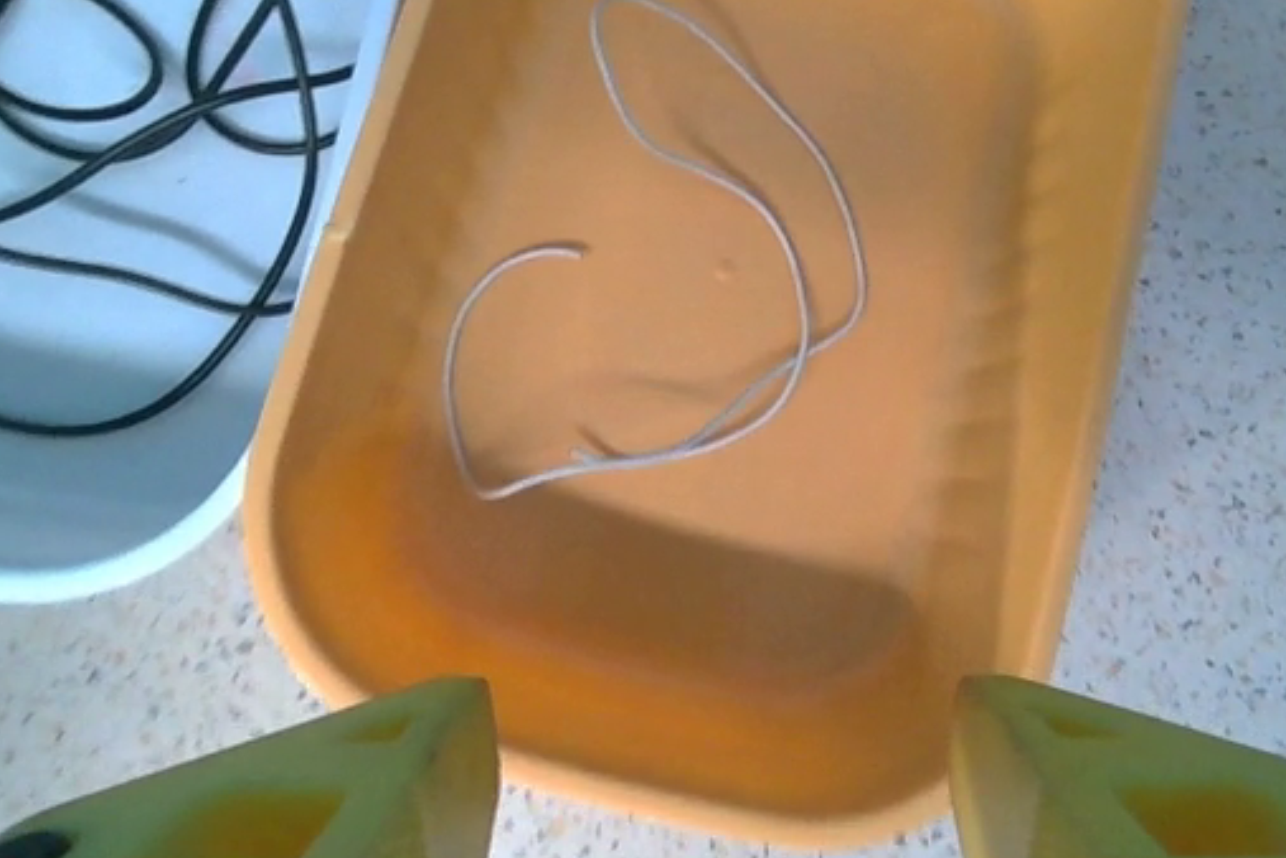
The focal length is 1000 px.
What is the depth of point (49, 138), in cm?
26.0
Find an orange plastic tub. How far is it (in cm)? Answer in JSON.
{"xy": [724, 640], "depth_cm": 25.3}
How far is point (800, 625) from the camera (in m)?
0.255
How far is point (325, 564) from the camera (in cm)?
20.3
